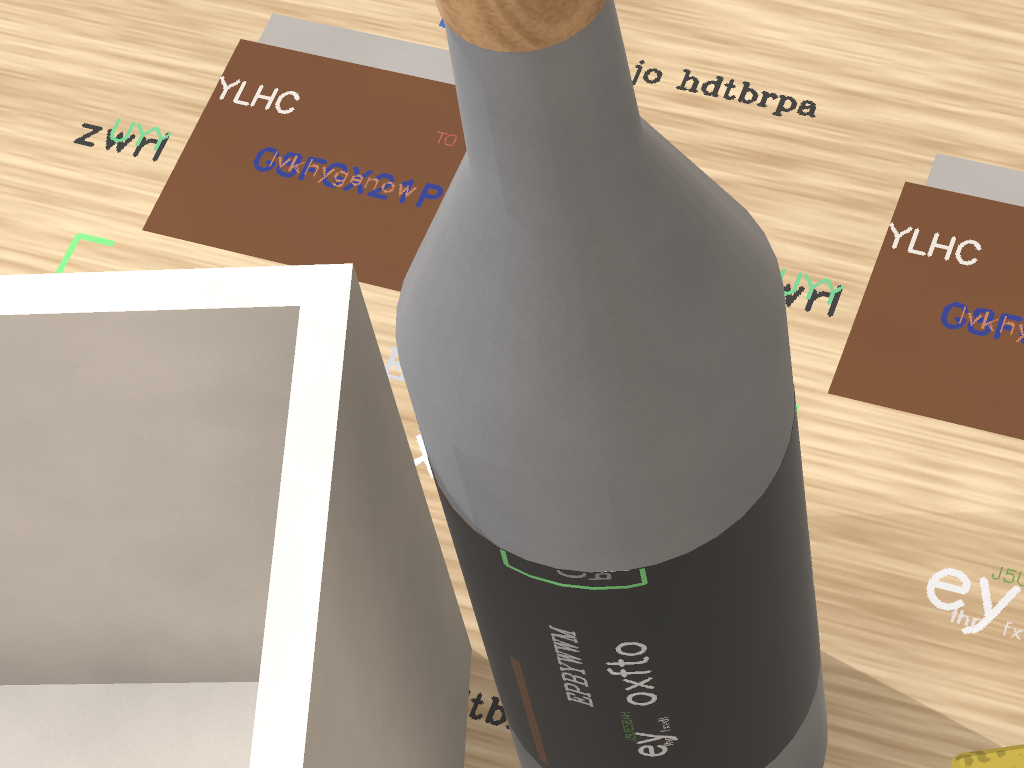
[INFO] foreground pick, the surface at 402,415 vs the surface at 671,368: The surface at 671,368
[INFO] farther-by the surface at 149,672 vs the surface at 548,617: 14.2 cm
[INFO] the surface at 868,565 distance from viewpoint: 75.2 cm
[INFO] real distance the surface at 149,672 to the surface at 362,574: 15.5 cm
[INFO] the surface at 604,765 depth estimate: 66.6 cm
[INFO] camera-to-surface at 362,574 distance: 61.4 cm
